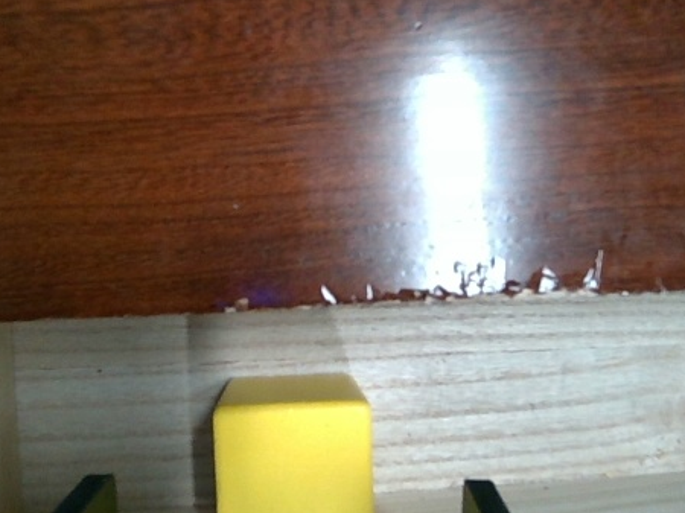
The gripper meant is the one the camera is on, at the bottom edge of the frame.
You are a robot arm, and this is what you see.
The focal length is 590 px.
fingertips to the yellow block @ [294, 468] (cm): 2.0
